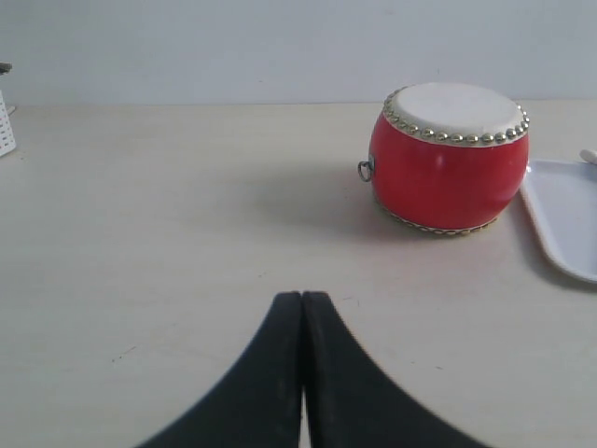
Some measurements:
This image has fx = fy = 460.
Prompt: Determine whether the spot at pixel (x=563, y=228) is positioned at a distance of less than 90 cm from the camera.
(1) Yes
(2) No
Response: 1

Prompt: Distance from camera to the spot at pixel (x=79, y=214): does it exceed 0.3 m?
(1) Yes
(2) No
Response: 1

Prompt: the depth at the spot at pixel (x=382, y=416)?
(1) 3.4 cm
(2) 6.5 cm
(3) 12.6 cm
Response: 2

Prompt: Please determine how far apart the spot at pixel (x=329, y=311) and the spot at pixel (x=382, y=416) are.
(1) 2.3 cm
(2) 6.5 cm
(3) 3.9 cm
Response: 3

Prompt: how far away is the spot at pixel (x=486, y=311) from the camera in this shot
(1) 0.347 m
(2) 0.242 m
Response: 1

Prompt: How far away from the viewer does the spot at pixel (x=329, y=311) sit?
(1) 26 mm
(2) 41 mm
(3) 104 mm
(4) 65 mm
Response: 3

